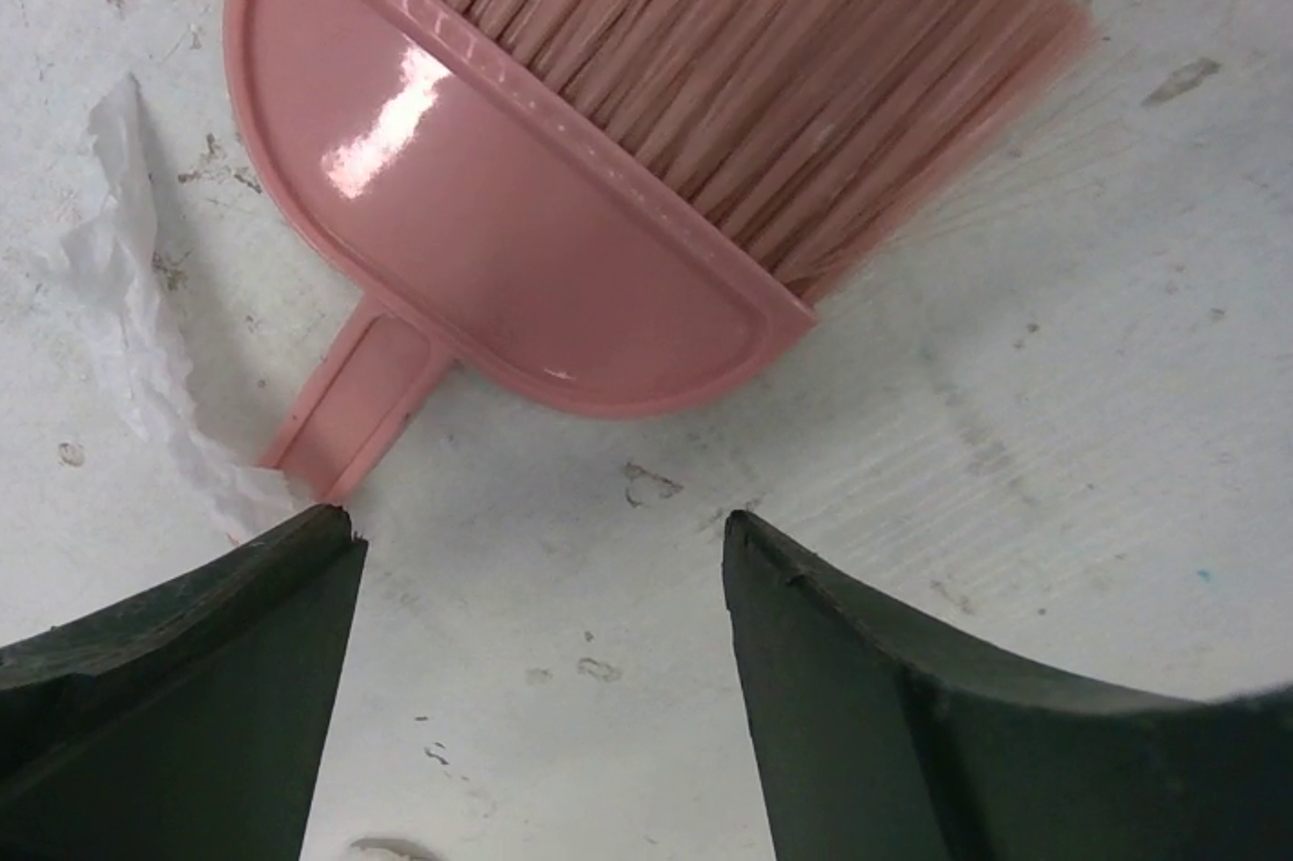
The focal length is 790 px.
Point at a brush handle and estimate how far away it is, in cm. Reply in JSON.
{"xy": [365, 392], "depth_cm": 17.9}
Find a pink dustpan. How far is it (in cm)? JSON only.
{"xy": [541, 270], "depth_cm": 16.0}
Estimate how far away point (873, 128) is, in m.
0.137
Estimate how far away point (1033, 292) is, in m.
0.152
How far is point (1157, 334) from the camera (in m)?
0.153
